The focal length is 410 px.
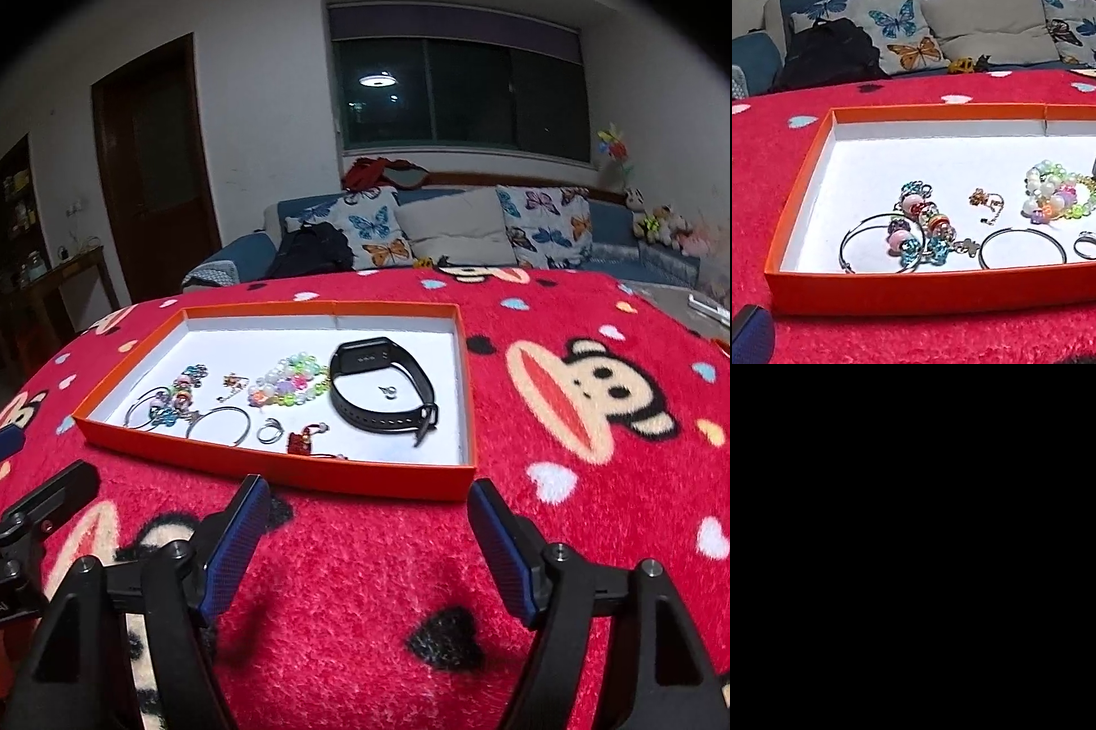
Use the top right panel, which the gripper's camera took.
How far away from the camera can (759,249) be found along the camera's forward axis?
0.244 m

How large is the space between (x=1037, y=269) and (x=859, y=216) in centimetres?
12.6

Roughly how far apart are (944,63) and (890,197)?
4.891ft

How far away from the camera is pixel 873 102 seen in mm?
445

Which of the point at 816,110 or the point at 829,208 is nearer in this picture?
the point at 829,208

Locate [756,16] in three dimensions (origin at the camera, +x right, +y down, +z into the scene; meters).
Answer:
(-0.795, -0.825, 1.813)

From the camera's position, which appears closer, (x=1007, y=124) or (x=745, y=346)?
(x=745, y=346)

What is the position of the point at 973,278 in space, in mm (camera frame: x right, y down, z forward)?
(26, 43, 176)

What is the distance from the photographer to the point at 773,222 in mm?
267

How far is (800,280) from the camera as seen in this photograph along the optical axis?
178mm

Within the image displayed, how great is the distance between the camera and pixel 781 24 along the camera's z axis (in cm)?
171.7

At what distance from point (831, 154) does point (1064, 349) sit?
9.19 inches

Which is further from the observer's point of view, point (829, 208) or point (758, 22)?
point (758, 22)

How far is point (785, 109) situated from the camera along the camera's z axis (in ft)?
1.483

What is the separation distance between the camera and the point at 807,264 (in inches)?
8.85

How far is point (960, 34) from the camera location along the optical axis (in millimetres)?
1728

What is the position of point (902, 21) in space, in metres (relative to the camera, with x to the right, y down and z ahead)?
(-0.057, -0.696, 1.676)

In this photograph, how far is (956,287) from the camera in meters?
0.179

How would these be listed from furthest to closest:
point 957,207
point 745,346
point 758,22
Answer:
point 758,22 > point 957,207 > point 745,346

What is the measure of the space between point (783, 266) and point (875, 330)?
5.9 centimetres

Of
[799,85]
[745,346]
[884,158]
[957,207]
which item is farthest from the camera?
[799,85]

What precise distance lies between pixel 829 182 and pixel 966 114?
0.128 metres

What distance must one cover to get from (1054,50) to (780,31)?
1.276m
